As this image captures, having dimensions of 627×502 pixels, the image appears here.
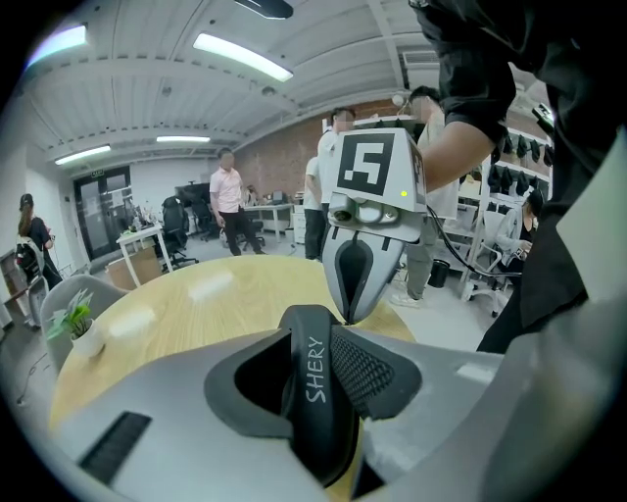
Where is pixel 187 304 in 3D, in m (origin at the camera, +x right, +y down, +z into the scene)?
(-0.236, 0.097, 0.225)

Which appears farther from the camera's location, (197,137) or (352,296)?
(197,137)

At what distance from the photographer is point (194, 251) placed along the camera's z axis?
9.800 ft

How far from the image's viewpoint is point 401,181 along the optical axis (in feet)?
0.323

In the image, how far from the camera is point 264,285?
11.41 inches

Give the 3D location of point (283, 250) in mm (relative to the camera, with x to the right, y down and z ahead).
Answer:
(-563, -49, 2869)

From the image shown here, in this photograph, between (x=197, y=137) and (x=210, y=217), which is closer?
(x=197, y=137)

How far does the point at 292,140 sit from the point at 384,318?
155.20 inches

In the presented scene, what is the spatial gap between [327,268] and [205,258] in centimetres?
321.8

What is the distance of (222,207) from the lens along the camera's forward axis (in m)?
1.944

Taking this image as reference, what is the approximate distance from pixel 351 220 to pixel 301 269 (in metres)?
0.222

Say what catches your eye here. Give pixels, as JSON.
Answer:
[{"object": "case", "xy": [315, 333]}]

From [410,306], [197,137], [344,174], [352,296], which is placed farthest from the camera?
[197,137]

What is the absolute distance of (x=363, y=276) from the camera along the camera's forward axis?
0.151 m

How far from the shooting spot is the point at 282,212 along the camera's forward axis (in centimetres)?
375.7

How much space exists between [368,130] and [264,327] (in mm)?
260

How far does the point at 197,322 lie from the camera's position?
19.0cm

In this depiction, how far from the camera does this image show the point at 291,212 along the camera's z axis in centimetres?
345.9
